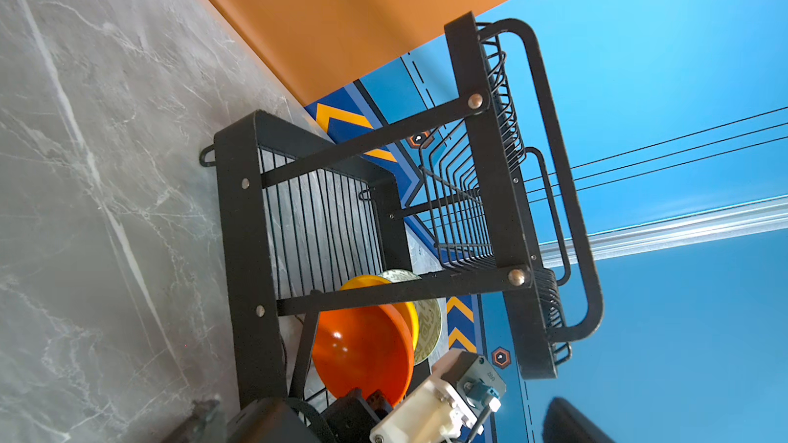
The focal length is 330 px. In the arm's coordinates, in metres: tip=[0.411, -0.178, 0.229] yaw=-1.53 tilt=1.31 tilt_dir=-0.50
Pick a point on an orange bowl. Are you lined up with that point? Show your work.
Orange bowl: pixel (361, 353)
Going straight down, the gripper lands at: (47, 423)
Gap right in the picture ≈ 0.191 m
Gap up in the picture ≈ 0.057 m
Picture right, in the arm's axes = (cos(yaw), sin(yaw)) = (cos(-1.53), sin(-1.53)) = (0.041, -0.999)
Picture up, in the arm's axes = (-sin(yaw), cos(yaw)) = (0.999, 0.041)
Move = gap right * picture right + gap up * picture up = 0.191 * (0.041, -0.999) + 0.057 * (0.999, 0.041) = (0.065, -0.188) m
Goal = tip + move = (0.411, -0.178) + (0.065, -0.188) = (0.476, -0.366) m
Distance to move = sqrt(0.065^2 + (-0.188)^2) = 0.199 m
Lined up (within 0.02 m)? 0.199 >= 0.02, so no
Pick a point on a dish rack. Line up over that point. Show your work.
Dish rack: pixel (312, 212)
Going straight down, the gripper lands at: (47, 423)
Gap right in the picture ≈ 0.174 m
Gap up in the picture ≈ 0.221 m
Picture right, in the arm's axes = (cos(yaw), sin(yaw)) = (cos(-1.53), sin(-1.53)) = (0.041, -0.999)
Picture up, in the arm's axes = (-sin(yaw), cos(yaw)) = (0.999, 0.041)
Move = gap right * picture right + gap up * picture up = 0.174 * (0.041, -0.999) + 0.221 * (0.999, 0.041) = (0.228, -0.165) m
Goal = tip + move = (0.411, -0.178) + (0.228, -0.165) = (0.639, -0.343) m
Distance to move = sqrt(0.228^2 + (-0.165)^2) = 0.281 m
Already lined up (within 0.02 m)? 0.281 >= 0.02, so no
